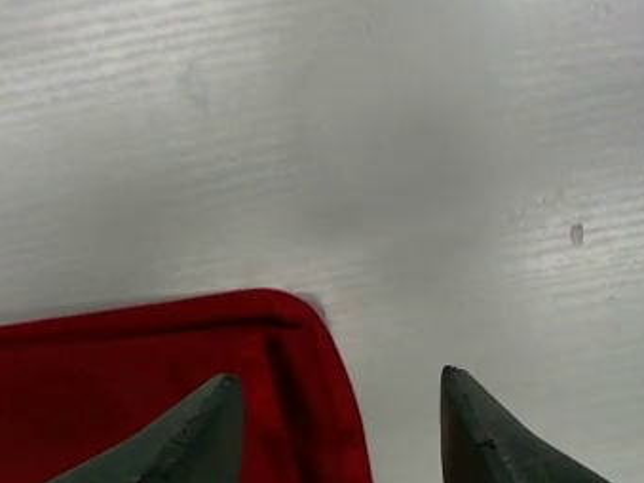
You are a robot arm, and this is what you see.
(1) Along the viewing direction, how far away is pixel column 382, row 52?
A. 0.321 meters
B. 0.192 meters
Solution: B.
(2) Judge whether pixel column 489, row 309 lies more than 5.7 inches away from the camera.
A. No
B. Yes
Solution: B.
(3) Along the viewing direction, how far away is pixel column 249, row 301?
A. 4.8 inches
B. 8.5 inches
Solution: B.
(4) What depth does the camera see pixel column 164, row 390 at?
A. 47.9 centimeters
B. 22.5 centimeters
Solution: B.
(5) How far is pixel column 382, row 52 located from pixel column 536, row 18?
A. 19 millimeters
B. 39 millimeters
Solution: B.
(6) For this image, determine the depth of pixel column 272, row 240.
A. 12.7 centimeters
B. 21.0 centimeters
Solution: B.
